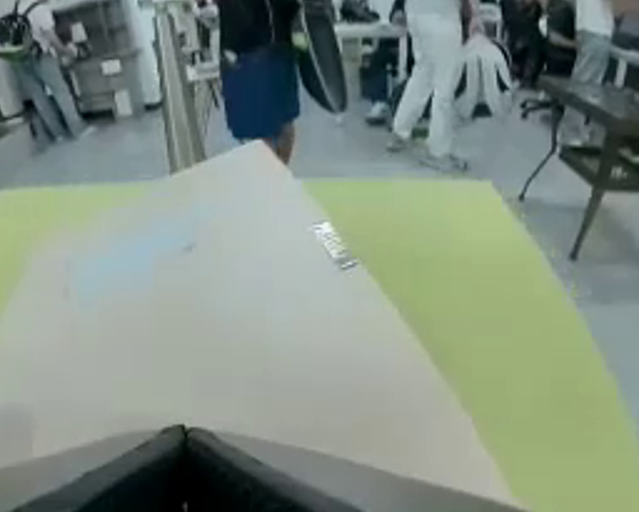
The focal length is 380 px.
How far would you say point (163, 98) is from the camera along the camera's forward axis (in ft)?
1.181

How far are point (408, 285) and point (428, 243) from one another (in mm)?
78

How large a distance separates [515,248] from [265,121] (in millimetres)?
1376

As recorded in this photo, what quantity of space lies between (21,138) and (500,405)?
156.70 inches

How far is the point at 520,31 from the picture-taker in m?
3.948

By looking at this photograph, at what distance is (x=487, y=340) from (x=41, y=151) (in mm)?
3969

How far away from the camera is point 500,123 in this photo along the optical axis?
10.817ft

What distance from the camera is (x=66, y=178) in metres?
2.427

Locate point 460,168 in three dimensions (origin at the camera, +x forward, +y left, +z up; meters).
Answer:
(2.534, -0.937, 0.558)

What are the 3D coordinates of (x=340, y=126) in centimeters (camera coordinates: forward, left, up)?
(312.4, -20.5, 106.2)

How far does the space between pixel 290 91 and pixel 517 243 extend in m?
1.386

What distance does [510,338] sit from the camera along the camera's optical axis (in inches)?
12.91

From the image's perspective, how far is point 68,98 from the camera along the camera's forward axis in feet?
9.535

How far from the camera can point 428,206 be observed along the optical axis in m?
0.482

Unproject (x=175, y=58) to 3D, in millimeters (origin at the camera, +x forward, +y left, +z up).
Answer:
(339, 135, 204)

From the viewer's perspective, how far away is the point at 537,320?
34.4cm

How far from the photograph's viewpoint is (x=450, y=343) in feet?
1.043
